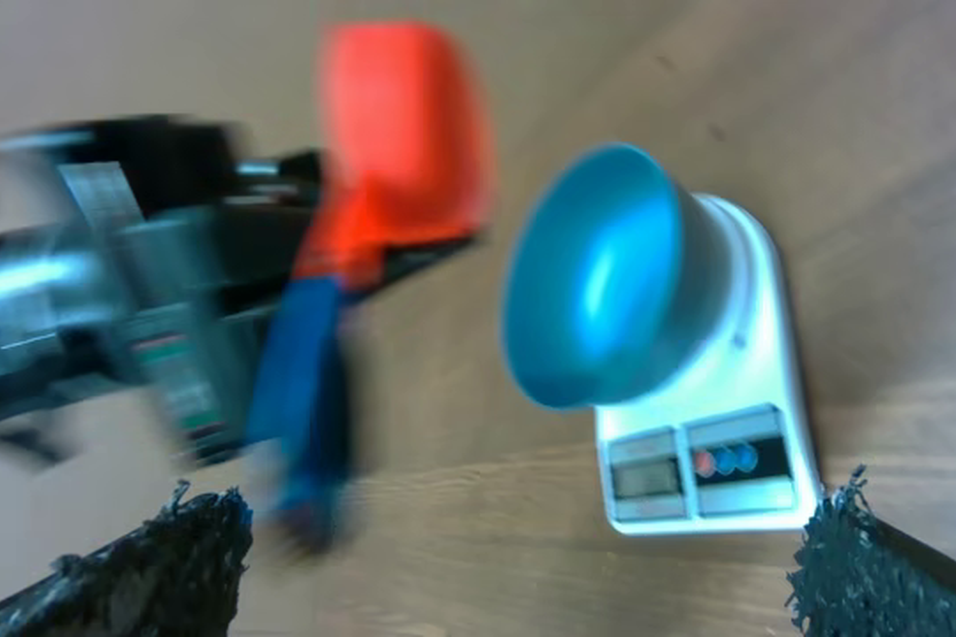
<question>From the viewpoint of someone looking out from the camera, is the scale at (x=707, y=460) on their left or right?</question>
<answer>Right</answer>
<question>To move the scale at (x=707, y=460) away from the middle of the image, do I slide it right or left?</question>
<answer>Right</answer>
